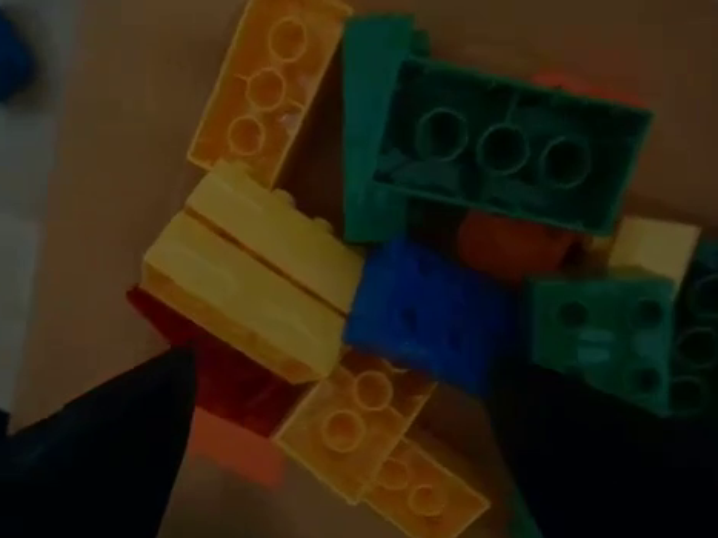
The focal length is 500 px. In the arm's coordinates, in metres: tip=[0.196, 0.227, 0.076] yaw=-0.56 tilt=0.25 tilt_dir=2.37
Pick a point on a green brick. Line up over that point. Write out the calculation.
Green brick: pixel (598, 315)
Where the gripper would land: (368, 299)
Offset right in the picture ≈ 0.059 m
Offset up in the picture ≈ 0.003 m
Picture right, in the arm's axes = (cos(yaw), sin(yaw)) = (cos(-0.56), sin(-0.56)) = (0.847, -0.531)
Picture up, in the arm's axes = (-sin(yaw), cos(yaw)) = (0.531, 0.847)
Move = offset right × picture right + offset up × picture up = 0.059 × (0.847, -0.531) + 0.003 × (0.531, 0.847) = (0.052, -0.029) m
Goal = tip + move = (0.196, 0.227) + (0.052, -0.029) = (0.248, 0.198) m
Distance to move = √(0.052² + (-0.029)²) = 0.060 m
Lined up before the move (within 0.02 m)? 0.060 ≥ 0.02, so no
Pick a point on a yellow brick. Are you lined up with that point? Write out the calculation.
Yellow brick: pixel (206, 278)
Where the gripper would land: (368, 299)
Offset right in the picture ≈ -0.048 m
Offset up in the picture ≈ 0.005 m
Picture right, in the arm's axes = (cos(yaw), sin(yaw)) = (cos(-0.56), sin(-0.56)) = (0.847, -0.531)
Picture up, in the arm's axes = (-sin(yaw), cos(yaw)) = (0.531, 0.847)
Move = offset right × picture right + offset up × picture up = -0.048 × (0.847, -0.531) + 0.005 × (0.531, 0.847) = (-0.038, 0.030) m
Goal = tip + move = (0.196, 0.227) + (-0.038, 0.030) = (0.158, 0.257) m
Distance to move = √((-0.038)² + 0.030²) = 0.048 m
Lined up (within 0.02 m)? 0.048 ≥ 0.02, so no
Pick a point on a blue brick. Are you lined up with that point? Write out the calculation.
Blue brick: pixel (432, 317)
Where the gripper would land: (368, 299)
Offset right in the picture ≈ 0.018 m
Offset up in the picture ≈ -0.004 m
Picture right, in the arm's axes = (cos(yaw), sin(yaw)) = (cos(-0.56), sin(-0.56)) = (0.847, -0.531)
Picture up, in the arm's axes = (-sin(yaw), cos(yaw)) = (0.531, 0.847)
Move = offset right × picture right + offset up × picture up = 0.018 × (0.847, -0.531) + (-0.004) × (0.531, 0.847) = (0.013, -0.013) m
Goal = tip + move = (0.196, 0.227) + (0.013, -0.013) = (0.209, 0.214) m
Distance to move = √(0.013² + (-0.013)²) = 0.018 m
Lined up (within 0.02 m)? 0.018 < 0.02, so yes
